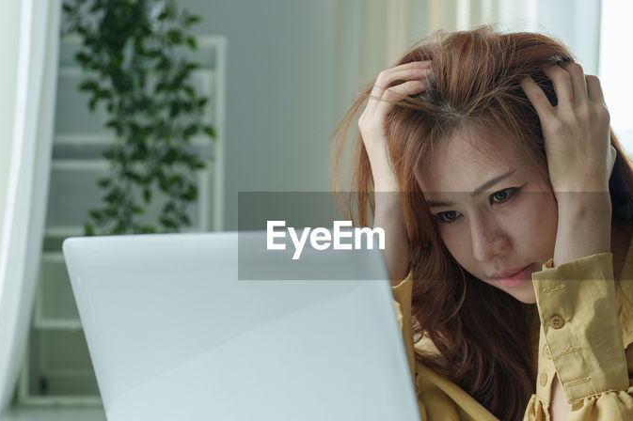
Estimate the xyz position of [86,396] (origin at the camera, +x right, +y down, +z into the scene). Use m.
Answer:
(-0.45, 0.37, 2.20)

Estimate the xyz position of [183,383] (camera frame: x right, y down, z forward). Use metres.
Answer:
(-0.09, 0.12, 0.78)

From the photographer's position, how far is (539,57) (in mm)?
1170

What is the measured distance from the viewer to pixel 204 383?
2.51ft

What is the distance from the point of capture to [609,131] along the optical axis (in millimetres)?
1119

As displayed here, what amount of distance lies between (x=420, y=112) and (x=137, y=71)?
1.16 metres

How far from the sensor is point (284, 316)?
0.70 meters

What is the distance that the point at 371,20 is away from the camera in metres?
2.48

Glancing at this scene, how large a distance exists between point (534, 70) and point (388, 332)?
58 centimetres

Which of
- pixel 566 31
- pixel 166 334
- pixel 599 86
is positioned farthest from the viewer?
pixel 566 31

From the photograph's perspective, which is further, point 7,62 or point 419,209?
point 7,62

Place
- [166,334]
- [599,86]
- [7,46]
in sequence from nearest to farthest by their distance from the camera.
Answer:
[166,334] < [599,86] < [7,46]

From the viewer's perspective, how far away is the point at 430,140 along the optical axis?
1160mm

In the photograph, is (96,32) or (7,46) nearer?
(7,46)

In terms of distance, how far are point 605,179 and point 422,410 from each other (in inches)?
12.1

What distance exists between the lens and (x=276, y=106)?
106 inches

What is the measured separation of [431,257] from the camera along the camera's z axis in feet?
4.20

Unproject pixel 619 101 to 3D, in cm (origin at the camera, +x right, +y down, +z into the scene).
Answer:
(74, -27, 265)

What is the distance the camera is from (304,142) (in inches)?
105

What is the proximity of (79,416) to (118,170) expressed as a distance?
0.59m

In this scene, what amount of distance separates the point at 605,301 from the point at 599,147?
183 millimetres

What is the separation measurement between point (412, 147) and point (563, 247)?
221mm

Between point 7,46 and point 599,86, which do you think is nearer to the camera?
point 599,86
